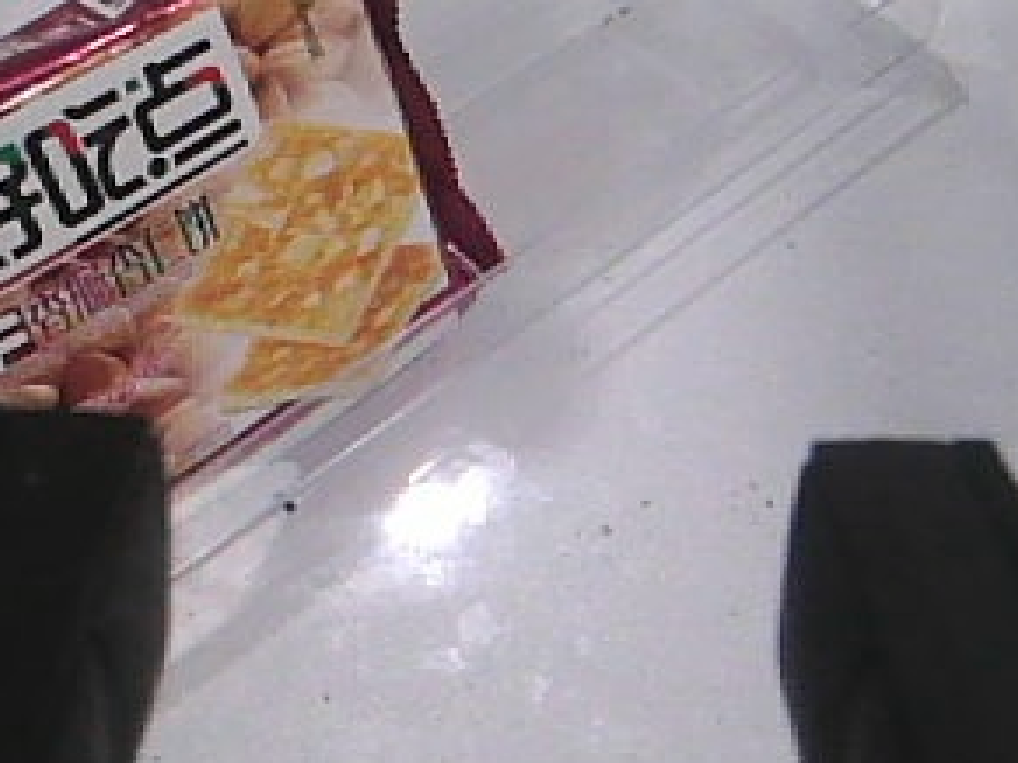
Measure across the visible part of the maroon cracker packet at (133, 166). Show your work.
Physical size ≈ 11.5 cm
Edge pixels: (55, 9), (266, 431)
Size in the image = √((266 - 55)² + (431 - 9)²) = 472 px
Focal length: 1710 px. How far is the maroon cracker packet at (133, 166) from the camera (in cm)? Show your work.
Distance = focal length · physical size / size in the image = 1710 · 11.5 / 472 = 41.7 cm
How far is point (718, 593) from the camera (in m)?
0.41
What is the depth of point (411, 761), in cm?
38.2
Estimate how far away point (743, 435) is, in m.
0.44
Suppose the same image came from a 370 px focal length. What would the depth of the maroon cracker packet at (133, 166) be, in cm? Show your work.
Distance = focal length · physical size / size in the image = 370 · 11.5 / 472 = 9.0 cm
